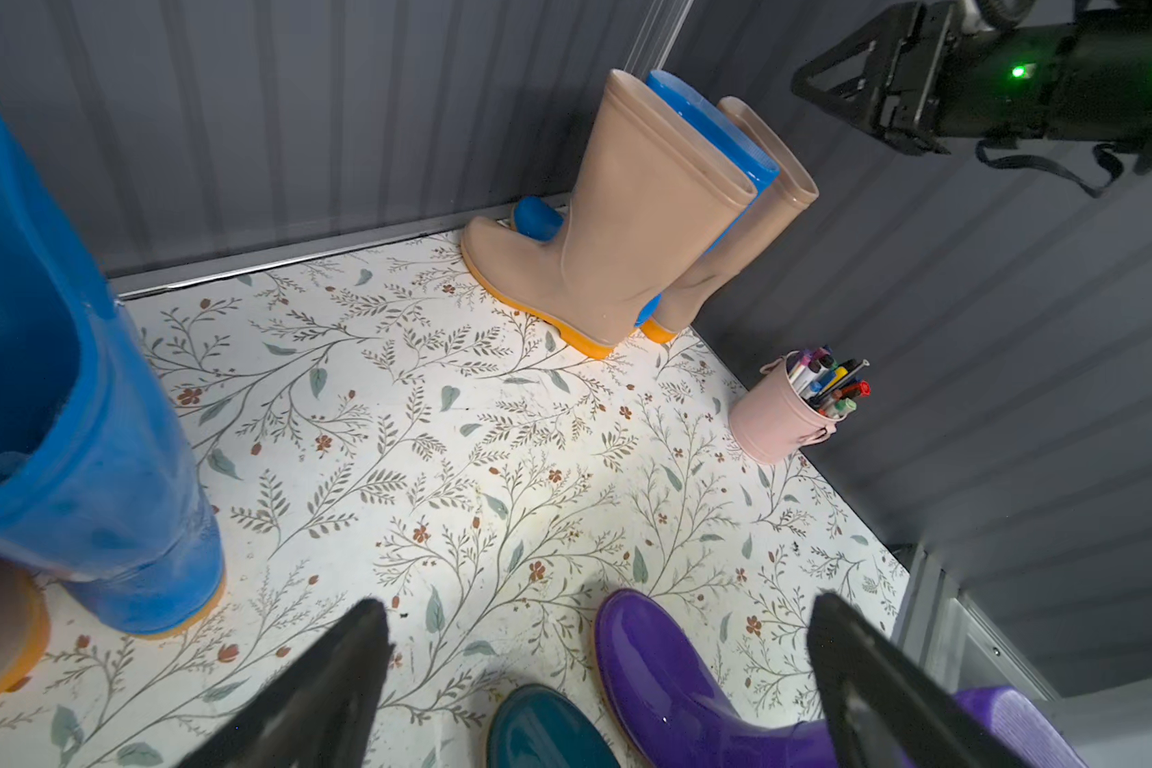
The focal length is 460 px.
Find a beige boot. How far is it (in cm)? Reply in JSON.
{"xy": [661, 193], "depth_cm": 43.2}
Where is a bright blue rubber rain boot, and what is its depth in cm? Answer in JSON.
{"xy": [68, 481], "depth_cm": 12.6}
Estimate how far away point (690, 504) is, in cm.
52.5
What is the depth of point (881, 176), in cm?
53.7
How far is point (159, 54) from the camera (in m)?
0.335
